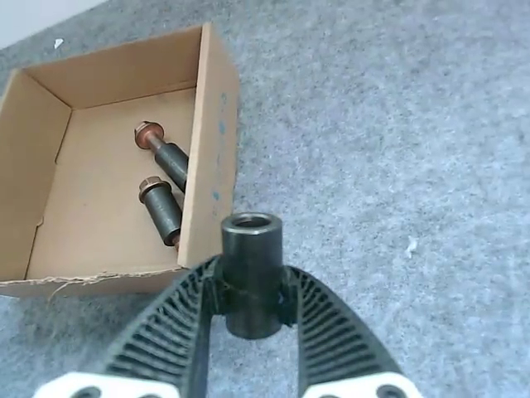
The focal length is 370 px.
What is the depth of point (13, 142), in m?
0.253
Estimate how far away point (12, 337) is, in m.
0.237
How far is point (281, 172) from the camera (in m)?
0.231
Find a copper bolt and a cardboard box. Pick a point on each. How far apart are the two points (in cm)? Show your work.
Copper bolt: pixel (150, 132), depth ~ 25.3 cm
Cardboard box: pixel (78, 234), depth ~ 25.4 cm
Gap in the image plane ~ 8.5 cm
Depth gap = 25.4 - 25.3 = 0.1 cm
Total distance = sqrt(gap in the image plane**2 + depth gap**2) = sqrt(8.5**2 + 0.1**2) = 8.5 cm
